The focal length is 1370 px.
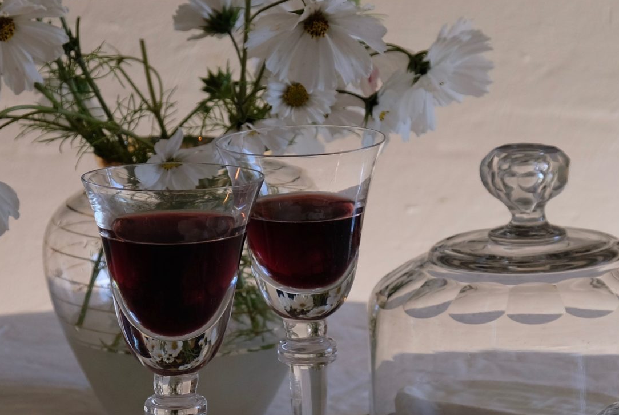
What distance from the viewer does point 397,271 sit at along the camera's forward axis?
0.96 m

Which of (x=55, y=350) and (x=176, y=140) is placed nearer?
(x=176, y=140)

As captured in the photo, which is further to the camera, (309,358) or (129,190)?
(309,358)

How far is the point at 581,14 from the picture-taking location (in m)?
2.34

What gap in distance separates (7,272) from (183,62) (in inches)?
19.1

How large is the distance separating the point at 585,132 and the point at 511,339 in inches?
60.3

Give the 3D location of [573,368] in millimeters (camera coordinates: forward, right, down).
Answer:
(898, 174, 106)

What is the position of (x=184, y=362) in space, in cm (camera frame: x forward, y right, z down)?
(70, -6, 8)

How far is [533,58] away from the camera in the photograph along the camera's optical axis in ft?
7.71

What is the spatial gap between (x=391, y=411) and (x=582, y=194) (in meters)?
1.51

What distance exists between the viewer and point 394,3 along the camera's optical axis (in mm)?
2350

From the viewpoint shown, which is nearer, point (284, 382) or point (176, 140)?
point (176, 140)

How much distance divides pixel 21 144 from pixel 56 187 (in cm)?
10

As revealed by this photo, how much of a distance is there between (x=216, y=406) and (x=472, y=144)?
1.47 meters

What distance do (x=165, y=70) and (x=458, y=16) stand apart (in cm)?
50

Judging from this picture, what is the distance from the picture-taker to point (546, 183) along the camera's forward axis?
883mm

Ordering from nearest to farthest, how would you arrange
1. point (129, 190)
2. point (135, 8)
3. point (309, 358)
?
point (129, 190) < point (309, 358) < point (135, 8)

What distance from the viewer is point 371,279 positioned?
249cm

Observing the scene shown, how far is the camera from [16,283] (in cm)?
242

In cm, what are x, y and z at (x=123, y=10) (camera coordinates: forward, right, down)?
(233, -31, -33)

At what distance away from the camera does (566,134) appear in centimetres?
238

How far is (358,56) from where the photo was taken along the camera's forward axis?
83cm

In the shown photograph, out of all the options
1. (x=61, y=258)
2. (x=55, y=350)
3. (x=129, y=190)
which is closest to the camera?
(x=129, y=190)
